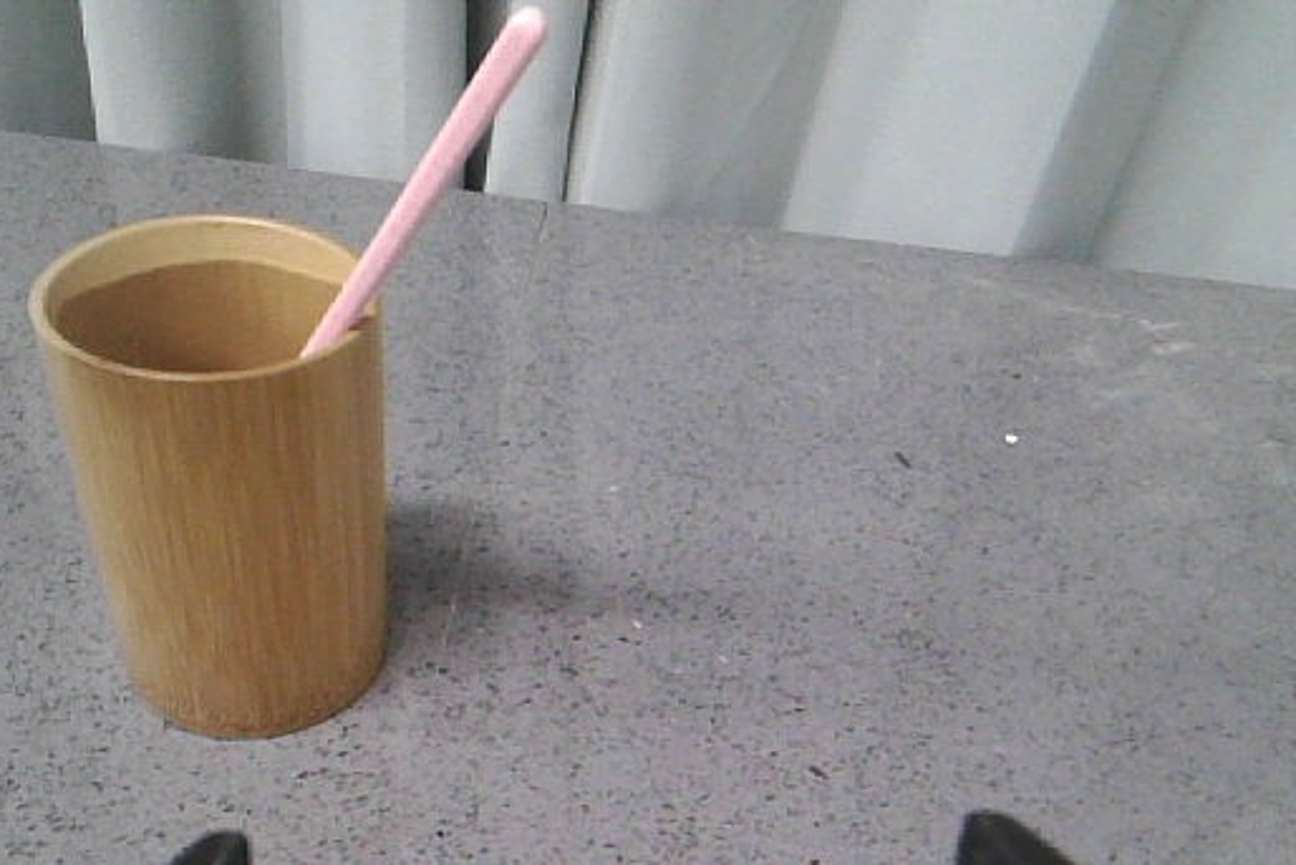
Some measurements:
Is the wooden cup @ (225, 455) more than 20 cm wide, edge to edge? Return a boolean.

false

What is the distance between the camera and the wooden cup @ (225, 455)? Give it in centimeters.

I'd say 29.5 cm.

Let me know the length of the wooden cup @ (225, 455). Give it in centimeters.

About 14.6 cm, I think.

